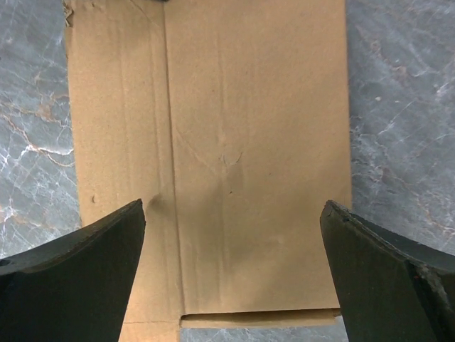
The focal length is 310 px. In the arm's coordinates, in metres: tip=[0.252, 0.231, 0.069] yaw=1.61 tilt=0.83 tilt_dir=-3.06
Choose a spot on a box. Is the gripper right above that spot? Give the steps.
Box: at (208, 78)
Where the gripper would land: (232, 203)
Offset right in the image ≈ -0.012 m
Offset up in the image ≈ 0.063 m
Image right, in the arm's axes = (cos(yaw), sin(yaw)) = (cos(1.61), sin(1.61)) = (-0.039, 0.999)
Image up, in the arm's axes = (-sin(yaw), cos(yaw)) = (-0.999, -0.039)
Move = offset right × image right + offset up × image up = -0.012 × (-0.039, 0.999) + 0.063 × (-0.999, -0.039) = (-0.062, -0.014) m
Goal = tip + move = (0.252, 0.231) + (-0.062, -0.014) = (0.190, 0.217) m
Distance to move = √((-0.062)² + (-0.014)²) = 0.064 m
Lined up (within 0.02 m)? 0.064 ≥ 0.02, so no
